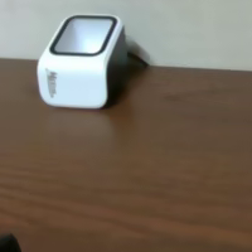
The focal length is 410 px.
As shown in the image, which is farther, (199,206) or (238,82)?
(238,82)

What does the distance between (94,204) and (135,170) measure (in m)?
0.054

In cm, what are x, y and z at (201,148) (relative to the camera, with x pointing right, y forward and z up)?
(7.8, 42.0, -2.3)

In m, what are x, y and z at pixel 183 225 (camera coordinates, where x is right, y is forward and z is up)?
(0.047, 0.330, -0.081)

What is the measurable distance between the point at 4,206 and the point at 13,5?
14.71 inches

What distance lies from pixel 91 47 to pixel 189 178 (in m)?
0.230

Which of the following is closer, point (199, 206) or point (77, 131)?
point (199, 206)

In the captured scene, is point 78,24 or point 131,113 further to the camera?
point 78,24

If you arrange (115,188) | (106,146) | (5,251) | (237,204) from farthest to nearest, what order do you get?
(106,146), (115,188), (237,204), (5,251)

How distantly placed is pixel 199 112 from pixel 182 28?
15.8cm

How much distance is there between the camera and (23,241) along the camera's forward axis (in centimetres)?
34.8

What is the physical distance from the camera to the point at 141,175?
39.5cm

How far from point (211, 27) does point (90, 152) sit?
0.837ft

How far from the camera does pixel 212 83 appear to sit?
0.547 meters

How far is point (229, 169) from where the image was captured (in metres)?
0.383

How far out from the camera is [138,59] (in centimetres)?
63.0

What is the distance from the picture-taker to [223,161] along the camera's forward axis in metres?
0.394

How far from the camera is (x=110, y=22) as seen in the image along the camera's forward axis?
544mm

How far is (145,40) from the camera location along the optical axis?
611 mm

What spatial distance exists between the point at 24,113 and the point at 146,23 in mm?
208

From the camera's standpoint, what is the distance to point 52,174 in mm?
419

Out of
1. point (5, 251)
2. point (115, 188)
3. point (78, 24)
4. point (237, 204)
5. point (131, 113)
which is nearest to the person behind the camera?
point (5, 251)

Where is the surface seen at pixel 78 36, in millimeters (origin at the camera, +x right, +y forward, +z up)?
(-56, 547, 113)
